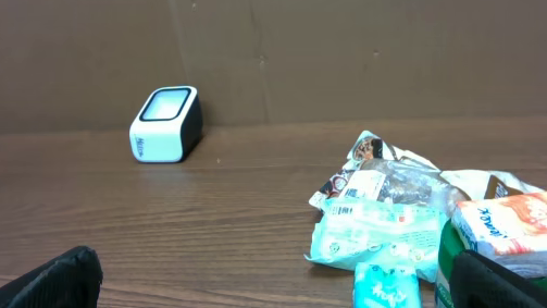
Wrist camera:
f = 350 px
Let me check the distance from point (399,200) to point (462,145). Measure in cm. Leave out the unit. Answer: 19.1
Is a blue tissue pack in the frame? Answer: yes
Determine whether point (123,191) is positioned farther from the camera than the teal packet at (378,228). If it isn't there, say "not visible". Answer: yes
